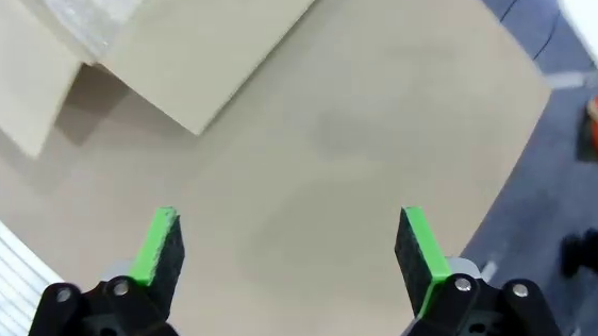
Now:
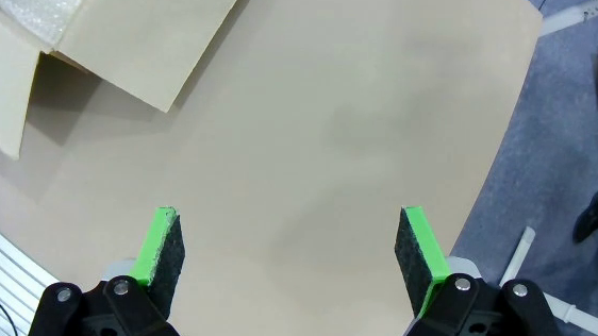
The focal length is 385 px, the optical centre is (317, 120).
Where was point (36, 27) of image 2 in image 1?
[68, 19]
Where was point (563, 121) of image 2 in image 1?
[540, 167]
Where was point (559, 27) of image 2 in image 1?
[557, 85]
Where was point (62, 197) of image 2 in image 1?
[75, 197]
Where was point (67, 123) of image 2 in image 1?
[89, 125]
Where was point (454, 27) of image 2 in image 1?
[474, 90]
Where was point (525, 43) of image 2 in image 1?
[532, 112]
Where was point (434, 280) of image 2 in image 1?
on the gripper
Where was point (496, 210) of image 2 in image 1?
hidden
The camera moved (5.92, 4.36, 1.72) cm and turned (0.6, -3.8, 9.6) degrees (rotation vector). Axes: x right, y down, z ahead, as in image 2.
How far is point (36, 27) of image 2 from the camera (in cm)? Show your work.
Match in image 1: (68, 19)
Lens distortion: too large to triangulate
Depth: about 34.3 cm
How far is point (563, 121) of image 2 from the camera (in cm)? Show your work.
Match in image 1: (540, 167)
Lens distortion: too large to triangulate
Depth: about 148.8 cm
